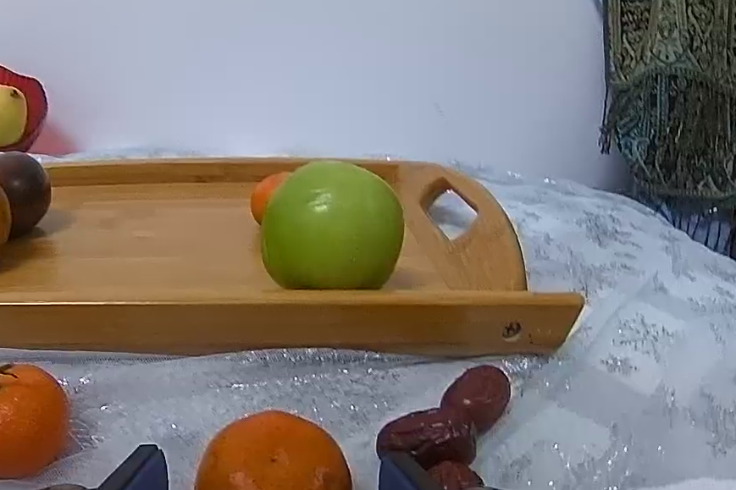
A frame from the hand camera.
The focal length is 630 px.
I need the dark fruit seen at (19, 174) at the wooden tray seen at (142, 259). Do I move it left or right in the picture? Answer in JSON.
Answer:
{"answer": "right"}
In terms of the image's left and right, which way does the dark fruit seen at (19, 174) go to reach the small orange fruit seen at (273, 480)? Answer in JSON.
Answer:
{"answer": "right"}
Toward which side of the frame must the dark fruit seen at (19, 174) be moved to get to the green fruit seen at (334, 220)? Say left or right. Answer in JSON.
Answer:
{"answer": "right"}
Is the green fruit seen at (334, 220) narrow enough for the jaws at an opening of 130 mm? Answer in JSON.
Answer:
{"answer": true}
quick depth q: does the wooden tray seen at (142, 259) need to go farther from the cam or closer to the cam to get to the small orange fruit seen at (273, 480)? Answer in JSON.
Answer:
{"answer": "closer"}
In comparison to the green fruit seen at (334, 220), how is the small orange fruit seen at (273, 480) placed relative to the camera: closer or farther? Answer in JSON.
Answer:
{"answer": "closer"}
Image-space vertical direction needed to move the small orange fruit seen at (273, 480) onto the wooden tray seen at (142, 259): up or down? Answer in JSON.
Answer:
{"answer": "up"}
